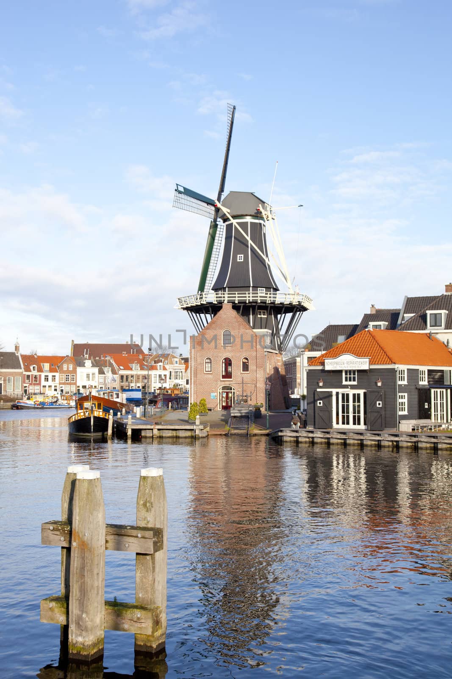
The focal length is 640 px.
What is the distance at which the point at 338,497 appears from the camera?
23422mm

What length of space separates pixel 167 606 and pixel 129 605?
10.2 ft

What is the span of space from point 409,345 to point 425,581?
35.8 m

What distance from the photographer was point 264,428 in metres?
52.4

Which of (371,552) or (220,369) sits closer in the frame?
(371,552)

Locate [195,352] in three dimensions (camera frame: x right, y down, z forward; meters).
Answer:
(-2.97, 1.26, 62.69)

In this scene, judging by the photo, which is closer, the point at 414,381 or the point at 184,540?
the point at 184,540

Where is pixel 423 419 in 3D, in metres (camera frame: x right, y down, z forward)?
(13.78, 5.60, 44.91)

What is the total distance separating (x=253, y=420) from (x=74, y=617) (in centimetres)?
4712

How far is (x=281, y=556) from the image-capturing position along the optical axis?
614 inches

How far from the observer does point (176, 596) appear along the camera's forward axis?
42.9 feet

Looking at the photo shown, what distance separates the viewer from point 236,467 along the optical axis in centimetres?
3188

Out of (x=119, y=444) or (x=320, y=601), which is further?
(x=119, y=444)

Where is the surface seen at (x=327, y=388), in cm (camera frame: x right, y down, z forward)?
(719, 343, 4547)

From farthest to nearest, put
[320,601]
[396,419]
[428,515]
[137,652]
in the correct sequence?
[396,419] → [428,515] → [320,601] → [137,652]

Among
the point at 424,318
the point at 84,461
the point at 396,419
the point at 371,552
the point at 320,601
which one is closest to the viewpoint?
the point at 320,601

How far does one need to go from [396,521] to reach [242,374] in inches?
1681

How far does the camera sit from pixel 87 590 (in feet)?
30.2

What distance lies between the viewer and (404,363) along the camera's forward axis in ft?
143

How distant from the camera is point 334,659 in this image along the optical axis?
406 inches

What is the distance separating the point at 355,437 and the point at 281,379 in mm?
25414

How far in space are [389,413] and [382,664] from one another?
34205 mm

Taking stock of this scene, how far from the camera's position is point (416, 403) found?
1758 inches
